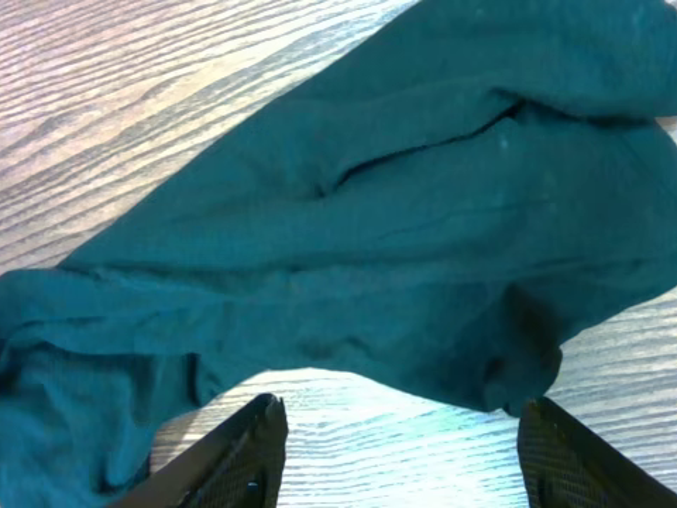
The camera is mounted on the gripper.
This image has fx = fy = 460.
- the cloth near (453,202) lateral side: Right
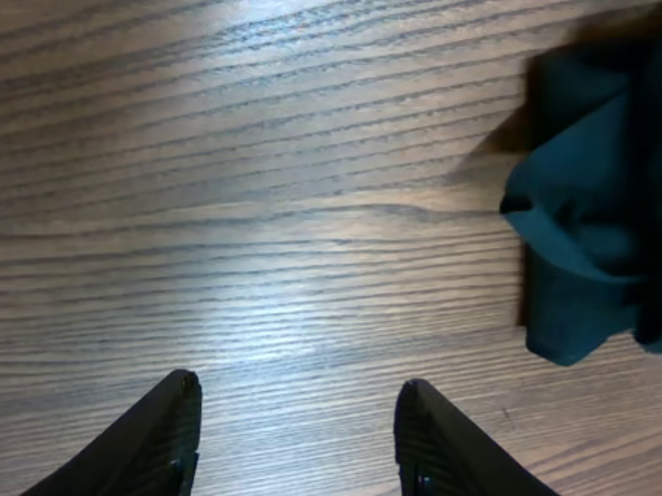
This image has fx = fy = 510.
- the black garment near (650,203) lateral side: Right
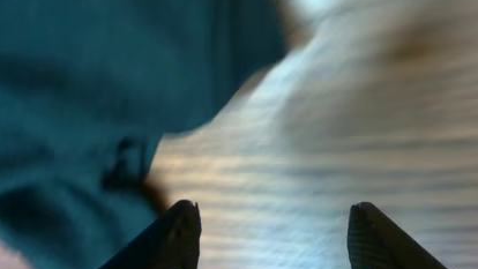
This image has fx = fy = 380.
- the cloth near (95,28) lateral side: Left
